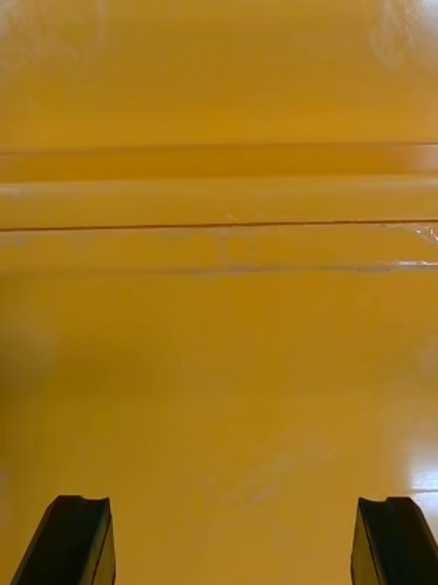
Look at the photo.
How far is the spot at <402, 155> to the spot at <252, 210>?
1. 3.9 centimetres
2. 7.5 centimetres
2
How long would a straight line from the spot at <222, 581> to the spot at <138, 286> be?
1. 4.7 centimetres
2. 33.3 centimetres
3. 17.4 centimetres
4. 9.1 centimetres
3
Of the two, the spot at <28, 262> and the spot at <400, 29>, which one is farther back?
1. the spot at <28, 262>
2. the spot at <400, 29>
2
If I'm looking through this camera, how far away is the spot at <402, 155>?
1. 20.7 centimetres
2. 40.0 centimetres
1
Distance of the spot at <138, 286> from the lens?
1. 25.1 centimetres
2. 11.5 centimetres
1
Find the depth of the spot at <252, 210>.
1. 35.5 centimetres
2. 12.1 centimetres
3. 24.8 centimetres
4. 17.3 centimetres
4
